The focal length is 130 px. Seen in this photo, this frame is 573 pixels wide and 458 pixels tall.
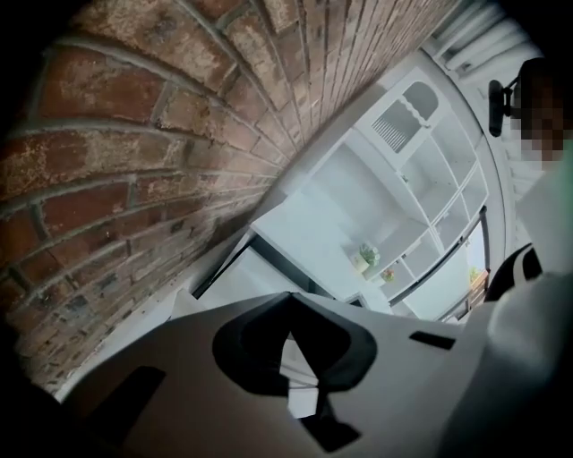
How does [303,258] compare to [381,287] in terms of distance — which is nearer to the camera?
[303,258]

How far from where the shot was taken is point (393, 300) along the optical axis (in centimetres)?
144.7

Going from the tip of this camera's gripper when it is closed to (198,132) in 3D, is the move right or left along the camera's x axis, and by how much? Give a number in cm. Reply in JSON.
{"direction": "left", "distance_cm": 13.2}

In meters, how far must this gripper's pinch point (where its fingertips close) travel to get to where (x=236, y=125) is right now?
0.268

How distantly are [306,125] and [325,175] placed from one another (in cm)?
42.5

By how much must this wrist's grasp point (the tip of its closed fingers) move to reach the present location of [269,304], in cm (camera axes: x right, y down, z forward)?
(-2.1, -0.1, -2.6)

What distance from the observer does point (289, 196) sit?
0.661 metres

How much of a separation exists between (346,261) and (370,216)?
40.4 centimetres

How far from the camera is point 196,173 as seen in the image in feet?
0.672

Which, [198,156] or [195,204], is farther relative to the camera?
[195,204]

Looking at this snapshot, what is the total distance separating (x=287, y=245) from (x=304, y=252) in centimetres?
7.5

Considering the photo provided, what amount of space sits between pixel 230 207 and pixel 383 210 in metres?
0.964

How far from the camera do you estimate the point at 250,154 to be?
317mm

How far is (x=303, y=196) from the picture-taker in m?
0.899

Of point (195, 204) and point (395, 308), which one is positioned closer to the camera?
point (195, 204)

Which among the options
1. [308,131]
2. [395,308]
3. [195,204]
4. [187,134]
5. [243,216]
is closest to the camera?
[187,134]

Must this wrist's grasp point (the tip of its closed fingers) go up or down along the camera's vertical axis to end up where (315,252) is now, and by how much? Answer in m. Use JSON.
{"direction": "down", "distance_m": 0.039}

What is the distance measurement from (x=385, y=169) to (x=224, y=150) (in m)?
0.749

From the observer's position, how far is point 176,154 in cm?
13.9

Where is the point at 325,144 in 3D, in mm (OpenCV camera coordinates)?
(252, -561, 802)

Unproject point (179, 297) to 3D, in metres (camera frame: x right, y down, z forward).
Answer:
(-0.146, 0.094, 0.142)

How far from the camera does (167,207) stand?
0.631 ft

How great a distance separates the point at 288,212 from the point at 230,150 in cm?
40.4

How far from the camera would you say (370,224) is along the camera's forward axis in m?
0.893

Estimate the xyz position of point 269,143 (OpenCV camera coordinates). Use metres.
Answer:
(-0.052, -0.249, 0.356)

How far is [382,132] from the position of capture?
46.7 centimetres

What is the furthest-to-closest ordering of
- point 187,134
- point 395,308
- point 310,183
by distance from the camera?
point 395,308
point 310,183
point 187,134
